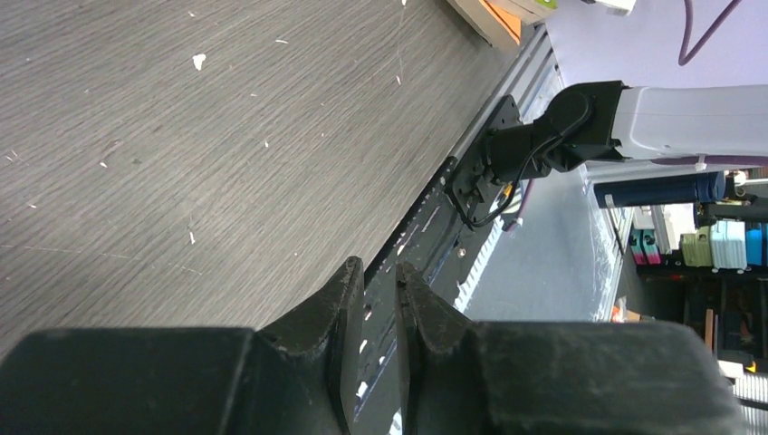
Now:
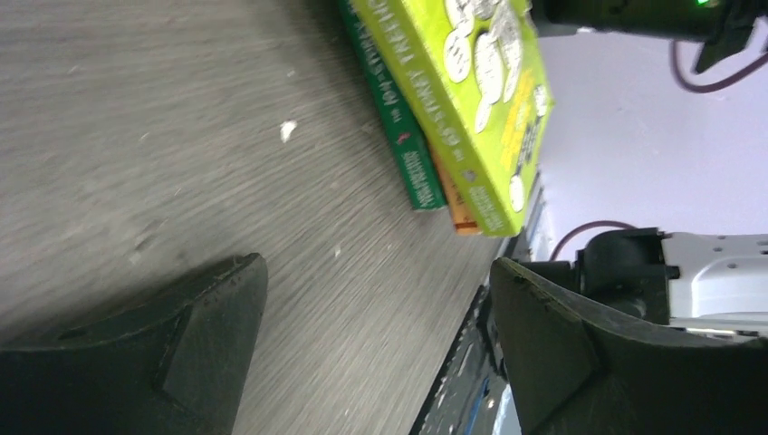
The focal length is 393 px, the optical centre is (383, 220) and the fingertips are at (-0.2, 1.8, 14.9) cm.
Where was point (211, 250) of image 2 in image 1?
[155, 155]
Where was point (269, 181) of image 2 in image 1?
[191, 102]
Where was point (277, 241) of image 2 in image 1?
[208, 143]
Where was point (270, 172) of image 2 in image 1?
[191, 95]
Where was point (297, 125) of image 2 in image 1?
[207, 55]
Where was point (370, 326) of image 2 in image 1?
[310, 196]
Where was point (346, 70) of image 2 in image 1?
out of view
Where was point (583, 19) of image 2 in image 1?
out of view
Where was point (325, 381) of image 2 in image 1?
[271, 233]
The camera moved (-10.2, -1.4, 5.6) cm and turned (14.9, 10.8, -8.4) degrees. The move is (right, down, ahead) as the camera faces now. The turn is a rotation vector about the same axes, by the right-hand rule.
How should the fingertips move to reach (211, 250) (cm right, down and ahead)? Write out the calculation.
Same point in image 1: (155, 155)
Lens distortion: small
Without the rotation = (155, 155) rotated by (-14.9, -10.8, 8.4) degrees = (56, 214)
Parallax in x = 56 - 211 = -155 px
Pixels from centre = 56 - 383 = -327 px
Depth = (focal length * move right - pixels from centre * move ahead) / parallax = (393 * (-10.2) - (-327) * 5.6) / (-155) = (-4008.6 - (-1831.2)) / (-155) = -2177.4 / (-155) = 14.0 cm
Right of the camera = (x - centre x) * depth / focal length = (211 - 383) * 14.0 / 393 = -6.1 cm
Down from the camera = (y - centre y) * depth / focal length = (250 - 220) * 14.0 / 393 = 1.1 cm
From the fingertips = (right, down, depth) - fingertips = (-6.1, 1.1, 14.0) - (-0.2, 1.8, 14.9) = (-5.9, -0.7, -0.9) cm
Would closing now pinch that exact spot? no
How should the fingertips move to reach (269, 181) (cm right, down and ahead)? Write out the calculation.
Same point in image 1: (191, 102)
Lens distortion: small
Without the rotation = (191, 102) rotated by (-14.9, -10.8, 8.4) degrees = (117, 167)
Parallax in x = 117 - 269 = -152 px
Pixels from centre = 117 - 383 = -266 px
Depth = (focal length * move right - pixels from centre * move ahead) / parallax = (393 * (-10.2) - (-266) * 5.6) / (-152) = (-4008.6 - (-1489.6)) / (-152) = -2519 / (-152) = 16.6 cm
Right of the camera = (x - centre x) * depth / focal length = (269 - 383) * 16.6 / 393 = -4.8 cm
Down from the camera = (y - centre y) * depth / focal length = (181 - 220) * 16.6 / 393 = -1.6 cm
From the fingertips = (right, down, depth) - fingertips = (-4.8, -1.6, 16.6) - (-0.2, 1.8, 14.9) = (-4.6, -3.4, 1.7) cm
Would closing now pinch that exact spot? no
